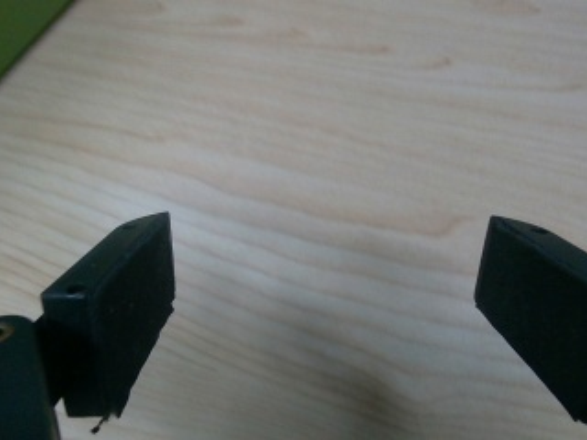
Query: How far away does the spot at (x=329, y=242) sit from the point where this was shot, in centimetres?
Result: 15.5 cm
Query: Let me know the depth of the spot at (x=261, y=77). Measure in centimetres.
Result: 20.2 cm
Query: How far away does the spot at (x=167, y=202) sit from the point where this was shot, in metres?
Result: 0.163 m
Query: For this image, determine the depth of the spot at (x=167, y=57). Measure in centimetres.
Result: 21.0 cm
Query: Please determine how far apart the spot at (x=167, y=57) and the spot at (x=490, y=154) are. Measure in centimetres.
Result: 16.8 cm
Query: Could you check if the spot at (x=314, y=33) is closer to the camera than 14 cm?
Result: Nope
